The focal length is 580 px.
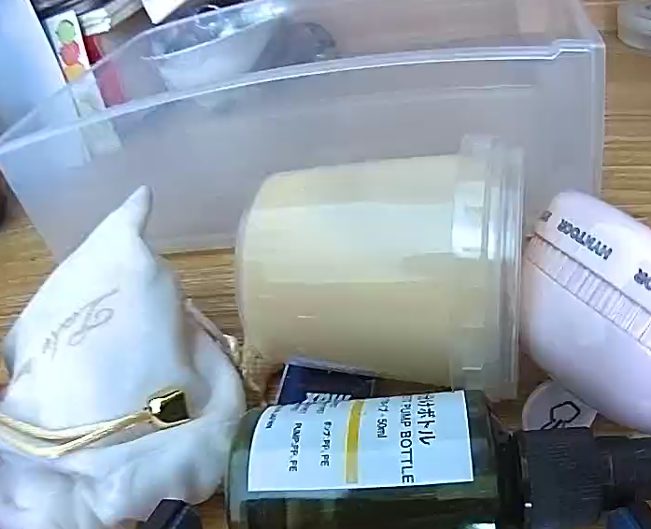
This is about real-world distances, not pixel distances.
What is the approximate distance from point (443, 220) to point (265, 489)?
6.4 cm

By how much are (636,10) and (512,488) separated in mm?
375

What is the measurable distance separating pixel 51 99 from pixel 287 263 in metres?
0.219

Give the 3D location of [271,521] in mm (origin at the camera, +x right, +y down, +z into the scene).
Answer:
(-11, 47, 99)

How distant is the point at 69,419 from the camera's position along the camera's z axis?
13.6cm

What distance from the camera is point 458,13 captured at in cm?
29.3

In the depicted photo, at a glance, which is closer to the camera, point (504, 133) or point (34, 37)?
point (504, 133)

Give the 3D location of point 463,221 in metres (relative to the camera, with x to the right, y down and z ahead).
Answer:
(0.028, -0.009, 0.116)

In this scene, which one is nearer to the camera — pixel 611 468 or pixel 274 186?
pixel 611 468

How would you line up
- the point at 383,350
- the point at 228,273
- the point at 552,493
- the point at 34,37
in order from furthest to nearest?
1. the point at 34,37
2. the point at 228,273
3. the point at 383,350
4. the point at 552,493

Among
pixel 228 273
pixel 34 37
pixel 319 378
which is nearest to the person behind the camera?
pixel 319 378

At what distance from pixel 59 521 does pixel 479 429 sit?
10.8 centimetres

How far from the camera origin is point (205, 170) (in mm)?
216

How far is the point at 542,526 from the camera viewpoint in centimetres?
9.5

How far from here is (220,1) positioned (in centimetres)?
39.1

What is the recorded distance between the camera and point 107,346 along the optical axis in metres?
0.147

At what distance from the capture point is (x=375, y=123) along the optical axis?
0.185 meters

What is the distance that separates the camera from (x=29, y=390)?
0.485 feet

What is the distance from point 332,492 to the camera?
0.098 metres

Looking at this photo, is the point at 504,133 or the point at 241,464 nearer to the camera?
the point at 241,464

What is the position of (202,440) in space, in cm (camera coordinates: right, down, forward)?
(-3.1, 4.2, 13.6)

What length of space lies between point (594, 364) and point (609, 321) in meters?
0.010

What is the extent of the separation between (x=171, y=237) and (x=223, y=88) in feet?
0.271
